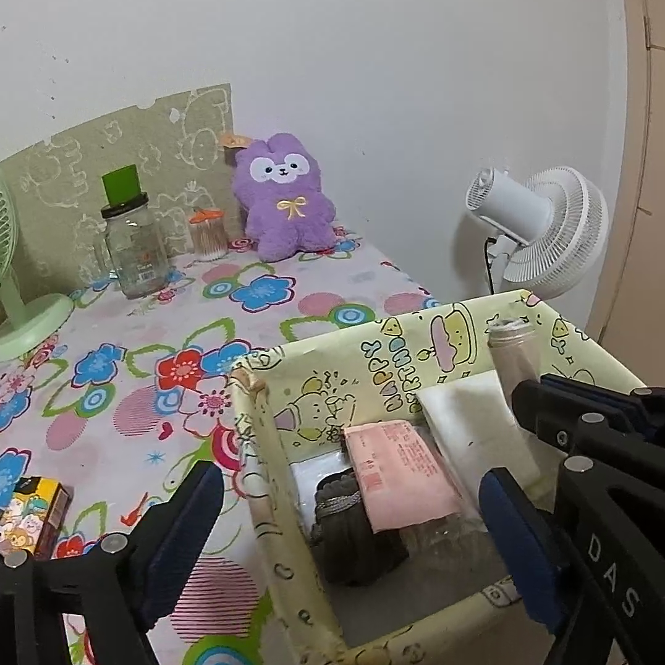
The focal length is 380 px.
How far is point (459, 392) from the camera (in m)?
0.22
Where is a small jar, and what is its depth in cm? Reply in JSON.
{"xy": [515, 349], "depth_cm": 13.8}
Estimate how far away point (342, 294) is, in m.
0.44
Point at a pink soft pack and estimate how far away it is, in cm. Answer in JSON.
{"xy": [405, 486], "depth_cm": 16.8}
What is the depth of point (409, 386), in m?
0.23
